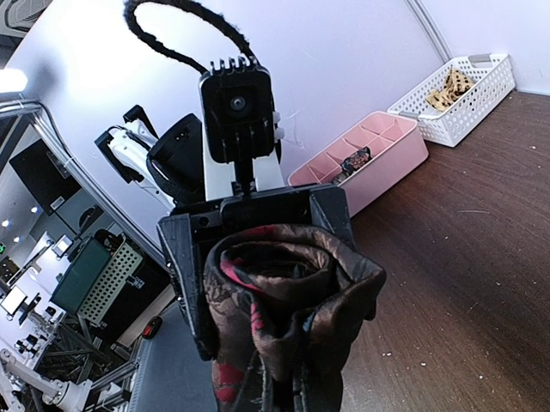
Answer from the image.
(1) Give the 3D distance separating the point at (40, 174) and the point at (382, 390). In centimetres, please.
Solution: 99.7 cm
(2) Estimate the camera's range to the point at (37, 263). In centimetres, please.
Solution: 275.1 cm
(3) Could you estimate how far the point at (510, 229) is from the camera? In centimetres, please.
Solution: 30.8 cm
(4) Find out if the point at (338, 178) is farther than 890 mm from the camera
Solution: Nope
